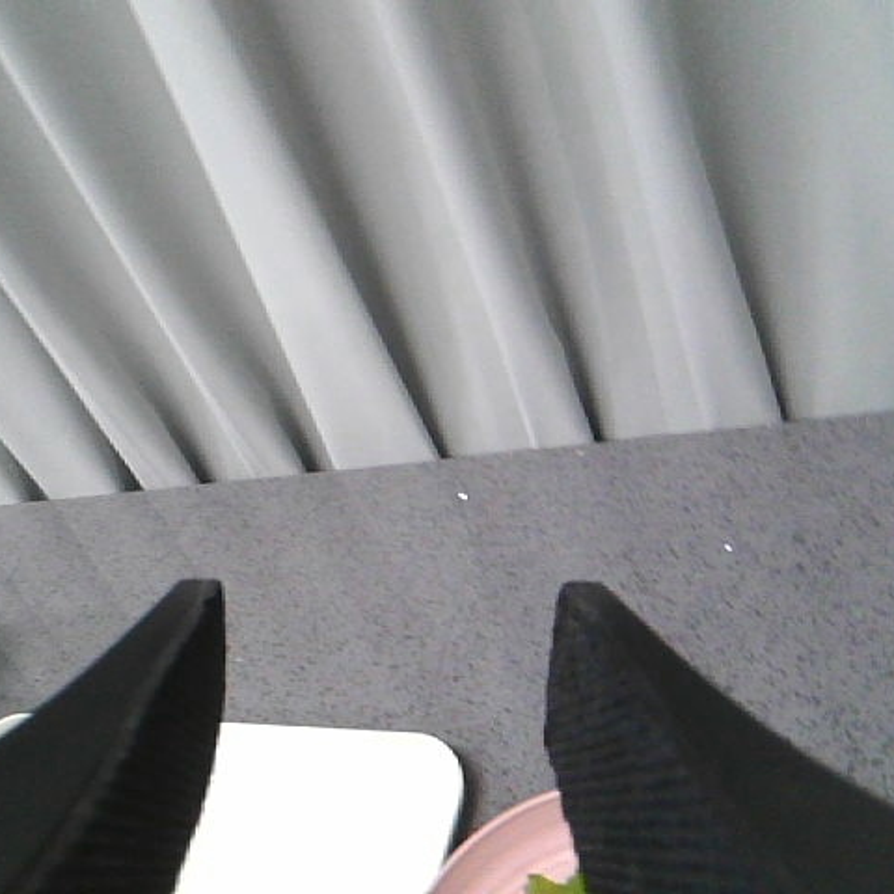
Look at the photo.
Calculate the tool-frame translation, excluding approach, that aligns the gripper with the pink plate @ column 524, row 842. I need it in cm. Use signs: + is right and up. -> 6.3, -26.6
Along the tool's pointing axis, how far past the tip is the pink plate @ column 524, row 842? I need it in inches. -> 9.0
